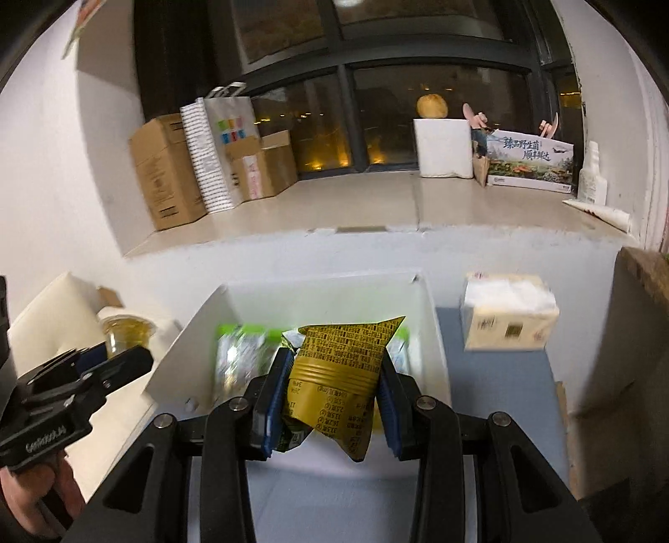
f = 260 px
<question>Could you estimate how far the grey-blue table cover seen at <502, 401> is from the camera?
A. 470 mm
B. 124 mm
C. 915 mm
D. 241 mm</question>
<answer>D. 241 mm</answer>
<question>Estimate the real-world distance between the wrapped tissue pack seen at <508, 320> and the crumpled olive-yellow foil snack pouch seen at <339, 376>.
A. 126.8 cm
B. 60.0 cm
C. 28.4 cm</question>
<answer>C. 28.4 cm</answer>
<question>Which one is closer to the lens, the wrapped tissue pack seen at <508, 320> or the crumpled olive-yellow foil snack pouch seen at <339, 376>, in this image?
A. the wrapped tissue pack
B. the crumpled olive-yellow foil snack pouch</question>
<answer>B. the crumpled olive-yellow foil snack pouch</answer>
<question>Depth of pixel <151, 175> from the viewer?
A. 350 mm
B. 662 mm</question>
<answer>B. 662 mm</answer>
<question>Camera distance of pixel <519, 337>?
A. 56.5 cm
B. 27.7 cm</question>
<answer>B. 27.7 cm</answer>
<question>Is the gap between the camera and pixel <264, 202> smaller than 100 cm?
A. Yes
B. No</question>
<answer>A. Yes</answer>
